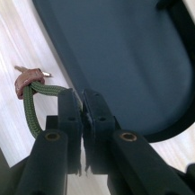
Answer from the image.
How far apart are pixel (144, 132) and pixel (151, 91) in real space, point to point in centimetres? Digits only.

5.6

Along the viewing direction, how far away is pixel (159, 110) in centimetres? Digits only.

27.8

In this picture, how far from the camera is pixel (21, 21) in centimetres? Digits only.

25.2

